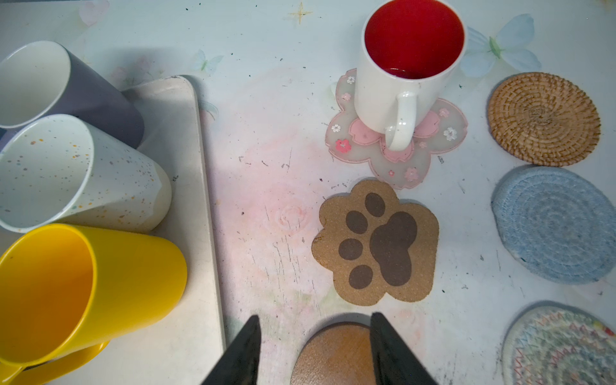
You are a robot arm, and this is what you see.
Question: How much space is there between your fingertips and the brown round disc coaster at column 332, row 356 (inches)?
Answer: About 5.2 inches

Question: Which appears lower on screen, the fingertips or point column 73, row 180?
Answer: The fingertips

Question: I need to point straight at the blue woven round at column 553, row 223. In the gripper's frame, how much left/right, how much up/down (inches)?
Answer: Right 9.3 inches and down 1.0 inches

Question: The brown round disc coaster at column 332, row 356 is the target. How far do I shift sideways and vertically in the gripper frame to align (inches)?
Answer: Right 0.7 inches and down 4.7 inches

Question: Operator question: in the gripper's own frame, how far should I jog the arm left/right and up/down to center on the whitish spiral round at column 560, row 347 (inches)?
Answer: Right 8.5 inches and down 4.0 inches

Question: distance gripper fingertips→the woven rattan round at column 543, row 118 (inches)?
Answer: About 12.6 inches

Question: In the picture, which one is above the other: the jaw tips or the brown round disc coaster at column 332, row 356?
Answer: The jaw tips

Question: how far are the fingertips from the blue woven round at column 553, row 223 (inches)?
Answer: About 10.4 inches

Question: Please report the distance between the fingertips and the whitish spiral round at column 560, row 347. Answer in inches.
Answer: About 9.6 inches

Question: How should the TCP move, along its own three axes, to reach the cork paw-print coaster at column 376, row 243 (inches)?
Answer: Right 2.6 inches, down 2.0 inches and forward 4.7 inches

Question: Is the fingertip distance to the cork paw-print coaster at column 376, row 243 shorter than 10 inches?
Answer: Yes

